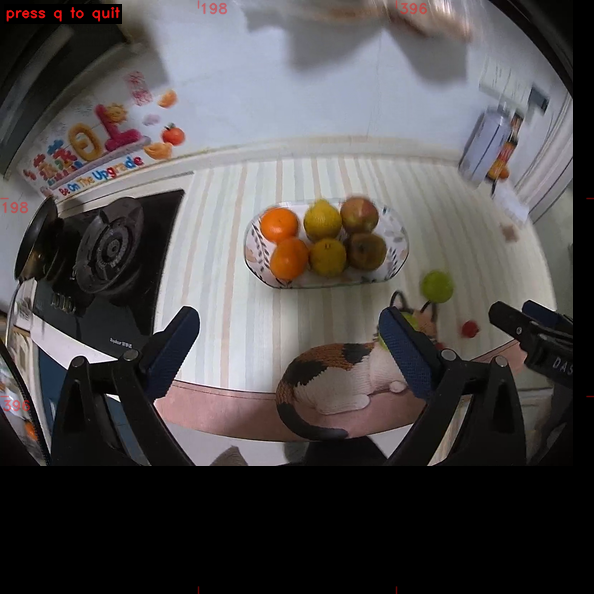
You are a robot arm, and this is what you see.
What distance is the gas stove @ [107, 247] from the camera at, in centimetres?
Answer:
40.4
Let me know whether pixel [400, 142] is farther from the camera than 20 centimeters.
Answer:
yep
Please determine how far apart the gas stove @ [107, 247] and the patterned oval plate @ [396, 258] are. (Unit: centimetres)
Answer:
62.6
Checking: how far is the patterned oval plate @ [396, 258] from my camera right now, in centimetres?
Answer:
34.0
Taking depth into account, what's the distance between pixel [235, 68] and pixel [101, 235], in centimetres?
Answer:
50.4
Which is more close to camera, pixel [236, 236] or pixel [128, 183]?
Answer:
pixel [236, 236]
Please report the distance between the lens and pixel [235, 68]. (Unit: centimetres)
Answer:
30.0
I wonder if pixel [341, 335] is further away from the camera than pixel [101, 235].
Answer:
nope
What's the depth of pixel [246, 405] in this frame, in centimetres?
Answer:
26.6
